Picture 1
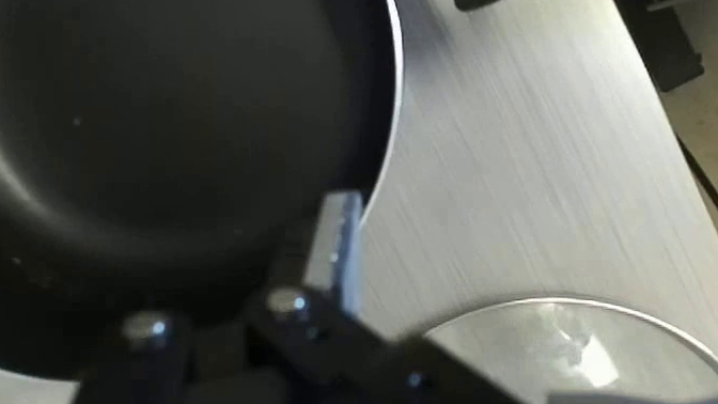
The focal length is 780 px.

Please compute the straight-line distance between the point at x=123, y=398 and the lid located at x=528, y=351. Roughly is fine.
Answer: 334 mm
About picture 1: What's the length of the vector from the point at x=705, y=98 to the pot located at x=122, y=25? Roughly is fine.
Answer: 1153 mm
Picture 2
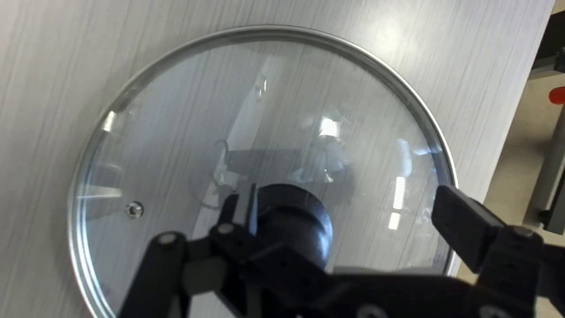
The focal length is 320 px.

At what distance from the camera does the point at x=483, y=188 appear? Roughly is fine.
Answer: 227 mm
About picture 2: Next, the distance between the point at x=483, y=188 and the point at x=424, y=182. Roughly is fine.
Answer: 43 mm
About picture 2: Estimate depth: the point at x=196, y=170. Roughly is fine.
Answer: 208 mm
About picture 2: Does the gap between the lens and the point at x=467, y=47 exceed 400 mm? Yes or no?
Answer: no
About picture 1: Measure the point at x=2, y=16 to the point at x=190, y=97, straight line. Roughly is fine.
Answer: 99 mm
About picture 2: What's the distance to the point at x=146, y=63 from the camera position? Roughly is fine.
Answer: 201 mm
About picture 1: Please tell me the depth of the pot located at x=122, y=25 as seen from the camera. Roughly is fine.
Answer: 394 mm
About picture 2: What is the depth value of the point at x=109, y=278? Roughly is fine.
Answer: 208 mm
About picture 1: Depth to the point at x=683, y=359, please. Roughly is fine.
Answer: 398 mm
